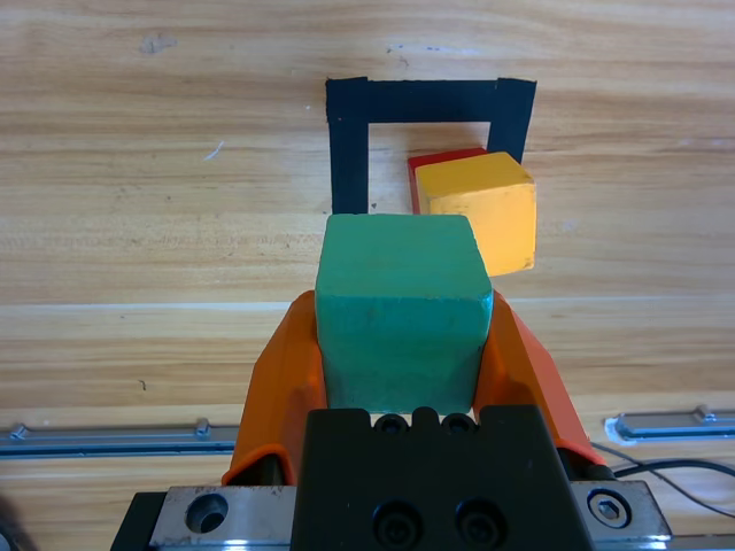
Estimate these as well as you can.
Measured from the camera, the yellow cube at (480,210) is 16.9 centimetres away.
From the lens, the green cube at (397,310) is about 10.7 centimetres away.
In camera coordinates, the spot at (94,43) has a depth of 20.3 centimetres.
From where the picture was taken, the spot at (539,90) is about 22.1 centimetres away.
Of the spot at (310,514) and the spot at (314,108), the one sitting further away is the spot at (314,108).
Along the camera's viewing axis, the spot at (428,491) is 6.5 centimetres out.
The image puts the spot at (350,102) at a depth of 22.1 centimetres.
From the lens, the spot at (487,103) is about 22.4 centimetres away.
